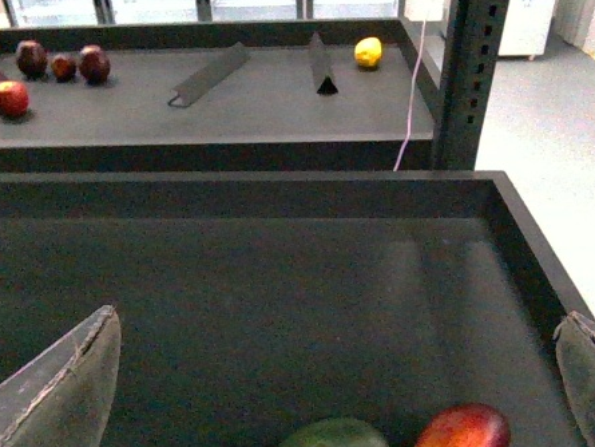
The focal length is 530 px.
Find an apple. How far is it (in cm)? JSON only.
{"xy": [10, 97], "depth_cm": 112.0}
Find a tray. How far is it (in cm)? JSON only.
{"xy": [284, 303], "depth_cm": 66.5}
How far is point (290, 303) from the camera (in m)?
0.665
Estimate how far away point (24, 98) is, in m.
1.141
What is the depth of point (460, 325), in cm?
62.9
